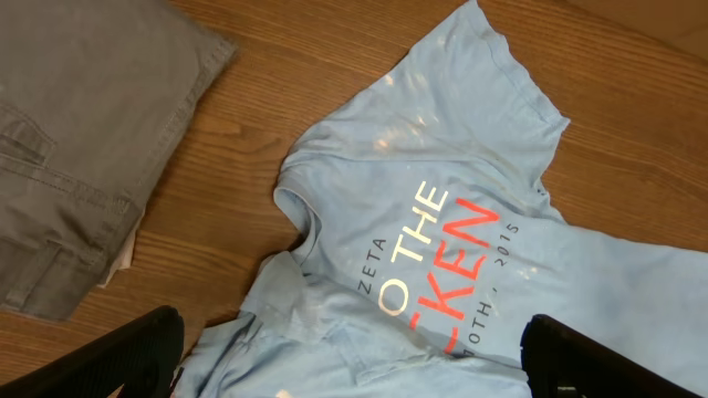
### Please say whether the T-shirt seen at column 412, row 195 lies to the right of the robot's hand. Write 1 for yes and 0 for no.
1

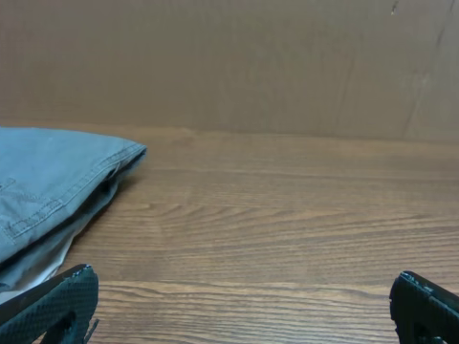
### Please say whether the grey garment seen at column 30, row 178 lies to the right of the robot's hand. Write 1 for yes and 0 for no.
0

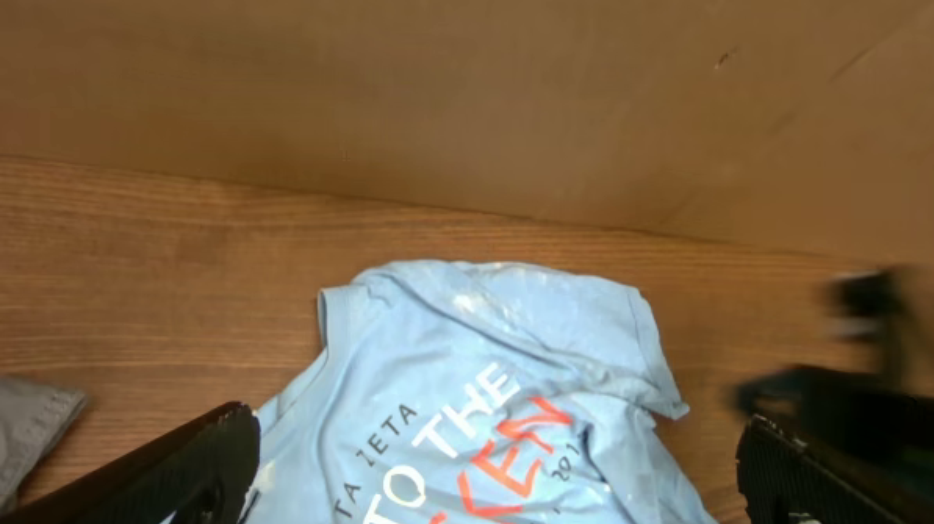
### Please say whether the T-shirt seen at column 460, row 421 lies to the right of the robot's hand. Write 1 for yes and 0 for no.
0

